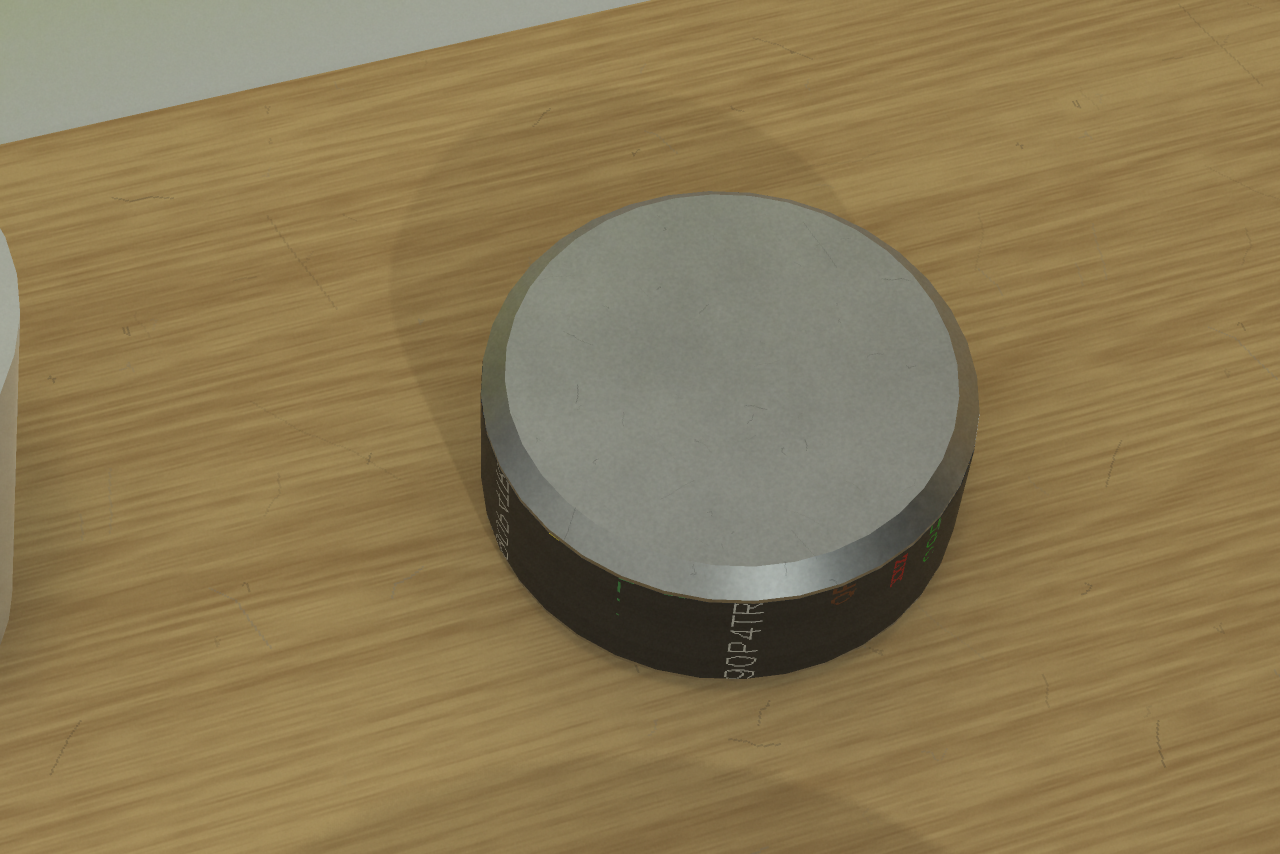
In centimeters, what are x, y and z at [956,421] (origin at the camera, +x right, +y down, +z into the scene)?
(5.3, -0.1, 45.5)

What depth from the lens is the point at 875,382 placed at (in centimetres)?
45.8

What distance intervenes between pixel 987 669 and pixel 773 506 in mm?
54

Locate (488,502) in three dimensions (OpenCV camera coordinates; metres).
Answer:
(-0.026, 0.013, 0.471)

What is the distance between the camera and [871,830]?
45.0 centimetres

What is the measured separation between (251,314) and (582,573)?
0.317 ft

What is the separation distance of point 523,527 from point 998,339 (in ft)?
0.35

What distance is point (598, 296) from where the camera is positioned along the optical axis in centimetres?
46.6

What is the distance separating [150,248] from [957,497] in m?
0.16

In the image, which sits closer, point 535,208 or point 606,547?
point 606,547

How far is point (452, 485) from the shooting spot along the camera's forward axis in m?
0.48

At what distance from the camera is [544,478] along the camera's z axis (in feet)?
1.46

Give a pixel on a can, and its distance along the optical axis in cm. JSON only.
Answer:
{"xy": [725, 434], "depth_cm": 45.1}

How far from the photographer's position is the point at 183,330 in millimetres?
501

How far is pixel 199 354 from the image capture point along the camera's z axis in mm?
499

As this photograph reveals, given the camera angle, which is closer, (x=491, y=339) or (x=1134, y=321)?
(x=491, y=339)

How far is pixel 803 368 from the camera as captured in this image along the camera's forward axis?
45.9 cm

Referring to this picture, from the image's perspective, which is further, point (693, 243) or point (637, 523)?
point (693, 243)
